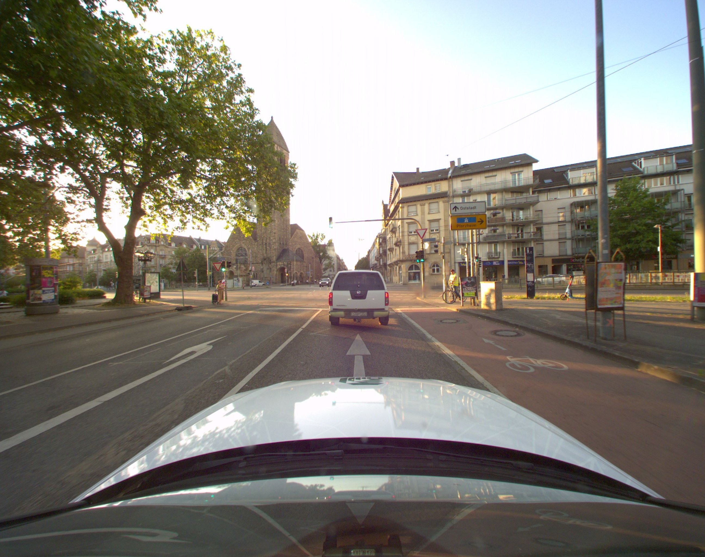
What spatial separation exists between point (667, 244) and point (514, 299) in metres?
35.7

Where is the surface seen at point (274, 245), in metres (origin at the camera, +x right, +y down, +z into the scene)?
(-23.73, -8.85, 75.67)

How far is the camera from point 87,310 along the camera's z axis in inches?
601

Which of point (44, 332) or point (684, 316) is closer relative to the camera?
point (684, 316)

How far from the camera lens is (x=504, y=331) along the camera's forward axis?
21.8ft

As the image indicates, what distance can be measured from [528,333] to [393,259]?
49131mm

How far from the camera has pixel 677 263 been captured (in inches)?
1475

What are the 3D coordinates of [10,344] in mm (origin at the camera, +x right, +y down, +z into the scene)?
(-10109, 1944, 7684)

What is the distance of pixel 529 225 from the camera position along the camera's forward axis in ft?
145

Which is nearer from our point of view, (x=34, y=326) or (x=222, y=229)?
(x=34, y=326)

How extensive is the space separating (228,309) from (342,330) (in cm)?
973

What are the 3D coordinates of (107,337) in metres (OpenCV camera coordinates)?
(-7.76, 1.86, 8.20)

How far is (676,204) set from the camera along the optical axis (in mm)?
36559

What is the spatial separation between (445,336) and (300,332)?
152 inches

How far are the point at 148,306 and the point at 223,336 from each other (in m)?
14.9

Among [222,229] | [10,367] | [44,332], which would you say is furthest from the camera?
[222,229]

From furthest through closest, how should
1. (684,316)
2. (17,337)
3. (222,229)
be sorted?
(222,229)
(17,337)
(684,316)

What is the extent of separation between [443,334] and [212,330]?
6919 millimetres

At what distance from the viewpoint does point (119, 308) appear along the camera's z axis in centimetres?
1613

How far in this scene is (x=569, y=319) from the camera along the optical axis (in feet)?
23.1

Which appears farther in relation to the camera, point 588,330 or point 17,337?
point 17,337

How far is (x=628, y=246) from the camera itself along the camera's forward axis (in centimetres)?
3355

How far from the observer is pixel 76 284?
88.0 feet
